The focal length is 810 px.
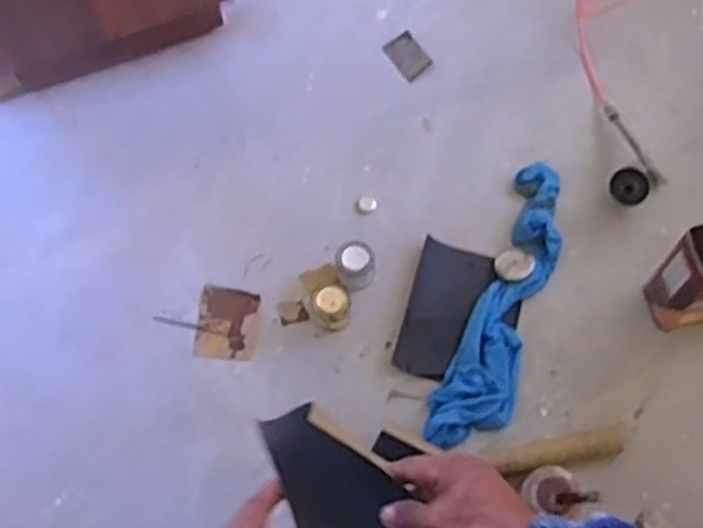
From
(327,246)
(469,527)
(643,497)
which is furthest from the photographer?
(327,246)

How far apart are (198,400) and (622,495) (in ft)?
2.746

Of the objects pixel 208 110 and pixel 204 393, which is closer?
pixel 204 393

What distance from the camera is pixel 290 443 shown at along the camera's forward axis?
63.2 cm

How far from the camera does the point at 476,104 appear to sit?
1876 mm

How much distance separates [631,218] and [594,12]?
498mm

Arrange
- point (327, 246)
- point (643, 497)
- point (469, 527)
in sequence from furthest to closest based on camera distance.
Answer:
point (327, 246) > point (643, 497) > point (469, 527)

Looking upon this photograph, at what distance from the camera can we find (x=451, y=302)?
5.318 feet

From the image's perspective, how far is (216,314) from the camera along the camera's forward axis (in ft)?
5.415

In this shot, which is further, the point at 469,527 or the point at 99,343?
the point at 99,343

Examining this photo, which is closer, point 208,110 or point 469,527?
point 469,527

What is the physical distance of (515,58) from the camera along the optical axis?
1921 mm

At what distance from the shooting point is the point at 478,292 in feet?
5.367

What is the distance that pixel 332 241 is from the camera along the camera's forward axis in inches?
68.02

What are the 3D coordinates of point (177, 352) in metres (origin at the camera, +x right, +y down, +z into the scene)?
(-0.350, 0.178, 1.630)

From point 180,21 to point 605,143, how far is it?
998 mm

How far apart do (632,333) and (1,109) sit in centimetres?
149.3

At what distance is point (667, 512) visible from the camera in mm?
1512

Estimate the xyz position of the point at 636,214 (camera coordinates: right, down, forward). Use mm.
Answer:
(630, -109, 1765)

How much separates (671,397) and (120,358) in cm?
112.9

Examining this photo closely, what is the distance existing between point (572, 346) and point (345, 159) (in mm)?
634

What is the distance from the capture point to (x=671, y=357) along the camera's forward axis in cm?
169.0

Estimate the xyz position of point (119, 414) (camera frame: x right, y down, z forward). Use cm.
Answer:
(-45.7, 29.7, 160.7)
